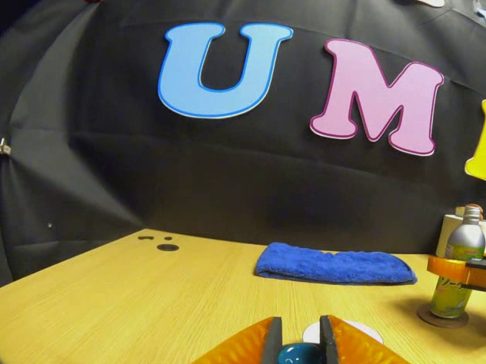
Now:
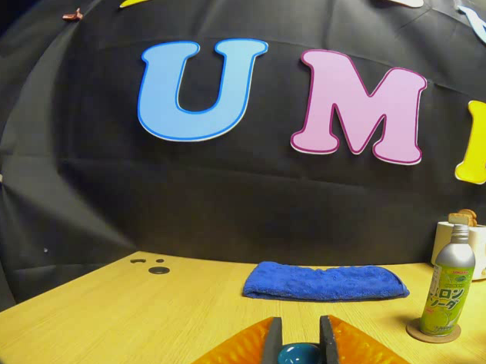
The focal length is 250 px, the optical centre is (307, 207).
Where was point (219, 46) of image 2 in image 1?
[245, 29]
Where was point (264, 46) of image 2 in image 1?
[289, 32]
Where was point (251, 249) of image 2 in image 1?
[262, 229]
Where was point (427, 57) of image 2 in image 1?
[445, 55]
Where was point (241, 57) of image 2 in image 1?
[266, 41]
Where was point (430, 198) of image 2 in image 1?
[439, 190]
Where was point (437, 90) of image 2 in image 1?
[453, 86]
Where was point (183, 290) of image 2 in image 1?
[193, 268]
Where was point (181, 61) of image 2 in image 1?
[206, 41]
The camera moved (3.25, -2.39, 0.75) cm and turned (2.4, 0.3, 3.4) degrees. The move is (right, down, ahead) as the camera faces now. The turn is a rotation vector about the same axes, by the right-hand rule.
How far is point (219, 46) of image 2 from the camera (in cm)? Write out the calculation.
Same point in image 1: (245, 29)
Lens distortion: too large to triangulate
Depth by eye ≈ 49.8 cm
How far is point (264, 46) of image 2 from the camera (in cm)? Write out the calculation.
Same point in image 1: (289, 32)
Lens distortion: too large to triangulate
Depth by eye ≈ 52.4 cm
